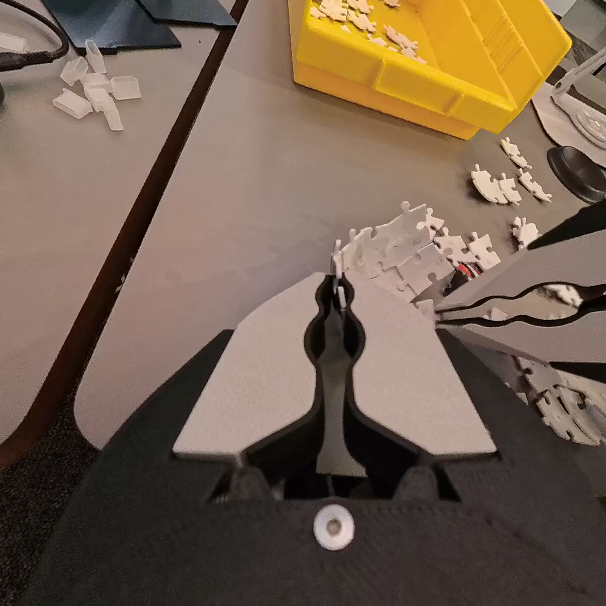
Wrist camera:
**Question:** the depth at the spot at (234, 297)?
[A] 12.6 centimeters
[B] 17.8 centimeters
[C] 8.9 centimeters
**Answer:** B

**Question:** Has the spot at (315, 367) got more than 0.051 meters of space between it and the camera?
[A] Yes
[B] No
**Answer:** A

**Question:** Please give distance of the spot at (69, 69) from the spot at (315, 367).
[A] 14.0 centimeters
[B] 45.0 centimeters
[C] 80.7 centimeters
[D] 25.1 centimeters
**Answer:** D

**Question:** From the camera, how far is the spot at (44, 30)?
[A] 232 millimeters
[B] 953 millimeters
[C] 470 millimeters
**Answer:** A

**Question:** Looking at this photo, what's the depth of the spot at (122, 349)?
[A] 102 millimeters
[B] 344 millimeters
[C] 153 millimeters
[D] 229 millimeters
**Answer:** C

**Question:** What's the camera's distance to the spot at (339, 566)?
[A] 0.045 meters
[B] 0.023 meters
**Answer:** A

